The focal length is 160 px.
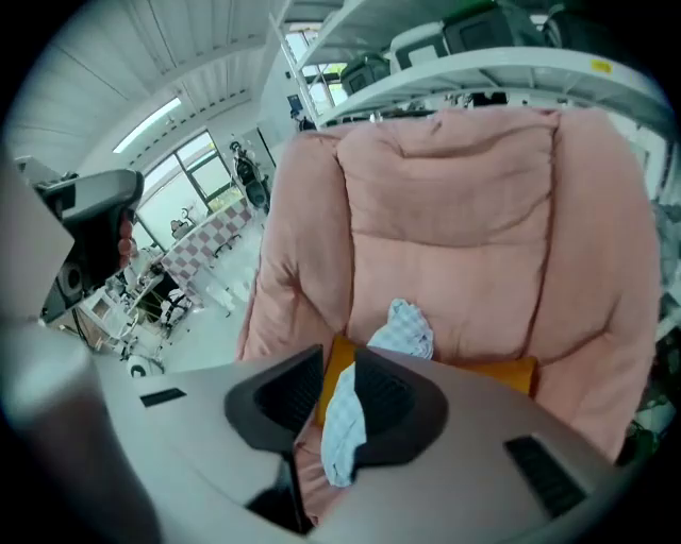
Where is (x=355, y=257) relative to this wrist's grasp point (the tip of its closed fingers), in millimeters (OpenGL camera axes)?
(34, 74, -193)

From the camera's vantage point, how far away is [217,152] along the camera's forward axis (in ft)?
8.831

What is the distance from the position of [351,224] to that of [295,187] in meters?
0.124

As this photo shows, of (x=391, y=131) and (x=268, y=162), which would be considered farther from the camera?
(x=268, y=162)

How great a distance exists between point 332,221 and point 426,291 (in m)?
0.198

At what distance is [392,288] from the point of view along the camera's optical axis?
0.874 feet

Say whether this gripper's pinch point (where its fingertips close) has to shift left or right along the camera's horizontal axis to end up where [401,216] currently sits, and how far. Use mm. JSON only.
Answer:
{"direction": "right", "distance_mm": 102}

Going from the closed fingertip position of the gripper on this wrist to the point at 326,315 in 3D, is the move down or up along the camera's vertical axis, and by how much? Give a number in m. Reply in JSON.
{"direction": "down", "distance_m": 0.037}

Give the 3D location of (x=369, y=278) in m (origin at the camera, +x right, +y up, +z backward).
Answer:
(0.050, -0.018, -0.286)

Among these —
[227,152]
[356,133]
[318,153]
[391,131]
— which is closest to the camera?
[391,131]

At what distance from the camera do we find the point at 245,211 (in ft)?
3.375

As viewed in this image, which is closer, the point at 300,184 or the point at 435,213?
the point at 435,213

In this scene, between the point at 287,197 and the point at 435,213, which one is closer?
the point at 435,213

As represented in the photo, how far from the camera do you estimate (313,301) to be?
0.296 metres

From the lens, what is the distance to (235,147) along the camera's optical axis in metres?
2.274

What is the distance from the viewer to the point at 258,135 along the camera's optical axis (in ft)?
8.244

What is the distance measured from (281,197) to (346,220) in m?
0.126

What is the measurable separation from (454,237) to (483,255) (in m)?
0.055

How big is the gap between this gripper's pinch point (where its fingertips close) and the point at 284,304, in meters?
0.188

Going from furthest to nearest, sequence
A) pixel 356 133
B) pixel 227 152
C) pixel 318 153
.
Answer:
pixel 227 152
pixel 318 153
pixel 356 133

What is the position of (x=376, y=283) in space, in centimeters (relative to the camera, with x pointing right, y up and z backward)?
(6.1, -2.6, -28.0)

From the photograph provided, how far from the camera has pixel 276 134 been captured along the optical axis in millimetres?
2700

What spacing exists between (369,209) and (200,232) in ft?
3.948

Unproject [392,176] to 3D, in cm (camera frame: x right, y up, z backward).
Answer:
(7.6, 13.8, -21.7)

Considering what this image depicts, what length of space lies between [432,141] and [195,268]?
4.715 ft

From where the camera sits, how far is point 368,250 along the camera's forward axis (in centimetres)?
28.8

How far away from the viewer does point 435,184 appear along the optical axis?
0.192 m
